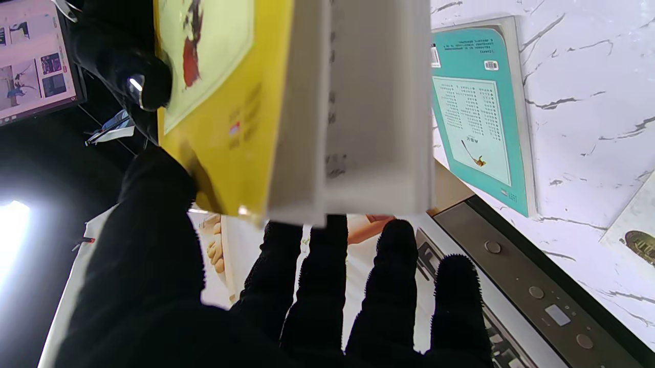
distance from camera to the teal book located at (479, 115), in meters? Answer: Around 0.304 m
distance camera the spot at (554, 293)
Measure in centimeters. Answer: Around 43.0 cm
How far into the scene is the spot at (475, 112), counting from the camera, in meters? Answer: Around 0.306 m
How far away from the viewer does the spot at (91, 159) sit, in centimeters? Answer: Around 330.9 cm
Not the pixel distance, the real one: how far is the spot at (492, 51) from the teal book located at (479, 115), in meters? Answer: Around 0.079 m
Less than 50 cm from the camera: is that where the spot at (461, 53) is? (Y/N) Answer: Y
